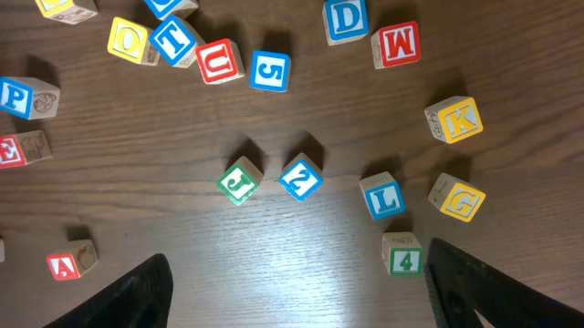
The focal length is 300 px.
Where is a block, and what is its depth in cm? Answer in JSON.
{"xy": [380, 188], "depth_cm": 26.1}
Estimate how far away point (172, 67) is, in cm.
27.6
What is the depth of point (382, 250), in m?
0.309
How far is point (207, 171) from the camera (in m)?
0.300
